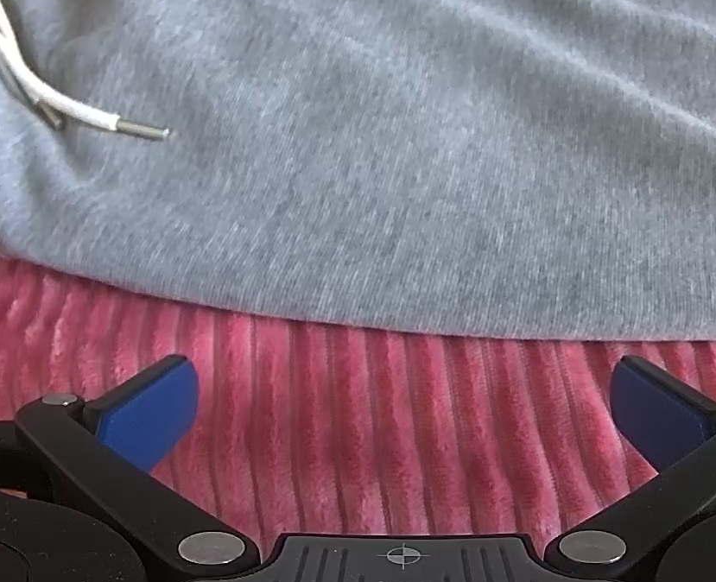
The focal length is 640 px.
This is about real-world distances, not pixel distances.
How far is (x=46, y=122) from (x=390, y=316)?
17.2 cm

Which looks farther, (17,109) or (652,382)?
(17,109)

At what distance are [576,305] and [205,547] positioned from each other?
6.76 inches

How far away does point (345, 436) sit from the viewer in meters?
0.206

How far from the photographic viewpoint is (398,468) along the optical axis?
0.660ft

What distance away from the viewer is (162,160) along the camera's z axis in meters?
0.241

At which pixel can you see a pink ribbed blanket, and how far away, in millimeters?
(357, 412), 209 millimeters

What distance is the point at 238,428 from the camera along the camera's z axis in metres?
0.210

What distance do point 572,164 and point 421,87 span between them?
0.218 feet

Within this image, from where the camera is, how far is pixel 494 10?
10.69 inches

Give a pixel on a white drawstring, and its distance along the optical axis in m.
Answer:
[3, 40], 0.262 m

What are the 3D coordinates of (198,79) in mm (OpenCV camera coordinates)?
(-65, -83, 247)

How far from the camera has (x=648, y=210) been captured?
0.226 meters

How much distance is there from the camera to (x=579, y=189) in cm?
23.2

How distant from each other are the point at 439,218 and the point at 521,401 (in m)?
0.069

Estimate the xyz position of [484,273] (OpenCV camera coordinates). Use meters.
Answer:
(0.042, -0.006, 0.219)

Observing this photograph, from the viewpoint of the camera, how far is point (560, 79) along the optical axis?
24.8cm

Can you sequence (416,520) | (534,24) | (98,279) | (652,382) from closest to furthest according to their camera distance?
1. (652,382)
2. (416,520)
3. (98,279)
4. (534,24)
